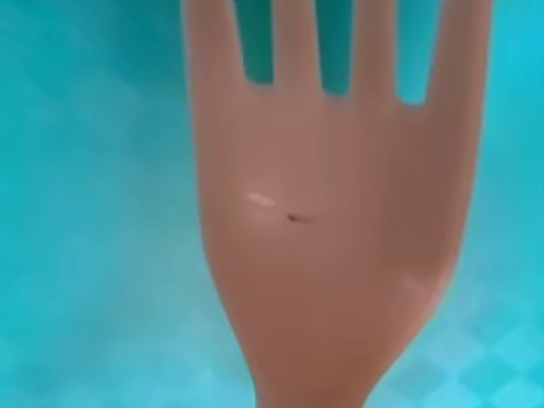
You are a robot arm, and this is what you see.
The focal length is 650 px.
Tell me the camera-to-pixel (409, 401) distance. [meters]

0.167 m

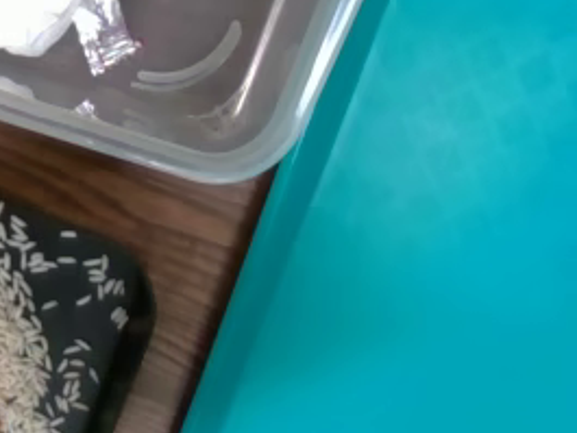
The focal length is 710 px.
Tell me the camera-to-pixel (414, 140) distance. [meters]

0.266 m

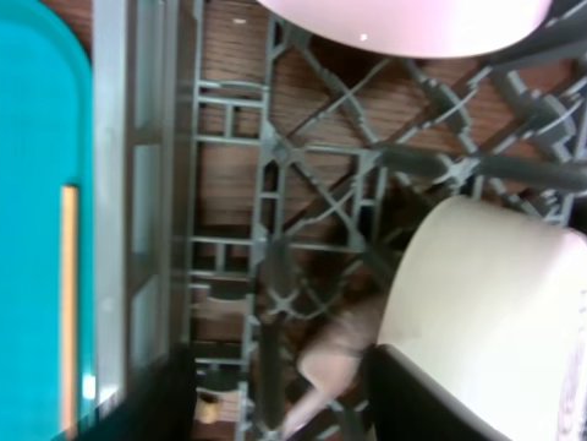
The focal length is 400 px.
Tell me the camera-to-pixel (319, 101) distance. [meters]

0.213 m

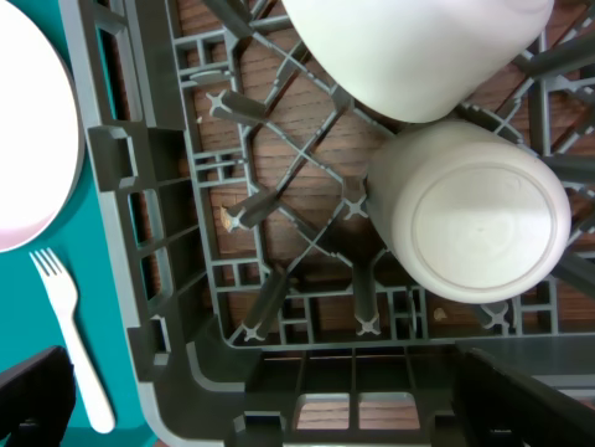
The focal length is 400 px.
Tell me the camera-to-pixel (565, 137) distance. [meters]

0.229 m

